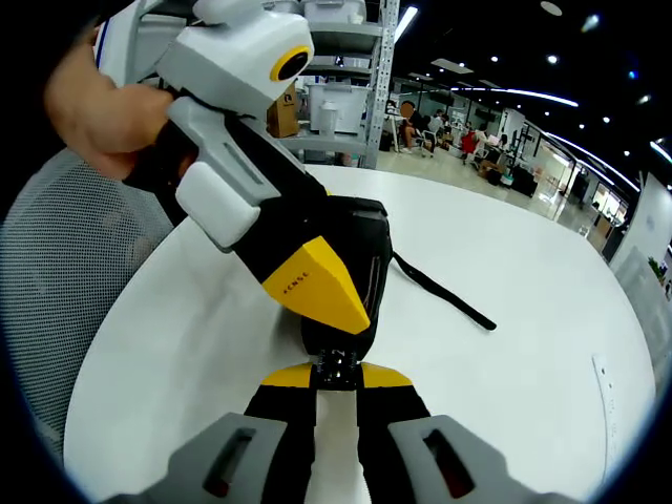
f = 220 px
<question>What distance separates the surface at (231, 237) from the camera?</question>
<answer>7.4 cm</answer>
<question>Distance from the blade at (338, 363) to the surface at (231, 237)?</question>
<answer>8.6 cm</answer>
<question>The surface at (466, 318) and the blade at (338, 363): which one is nearer to the camera?</question>
<answer>The blade at (338, 363)</answer>
<question>Tell me the distance from the viewpoint to the surface at (449, 398).</question>
<answer>12.0 cm</answer>
<question>From the camera, how far is the surface at (497, 343)?</question>
<answer>15.4 cm</answer>
<question>Need depth of the surface at (401, 197) from the camera.</question>
<answer>35.6 cm</answer>
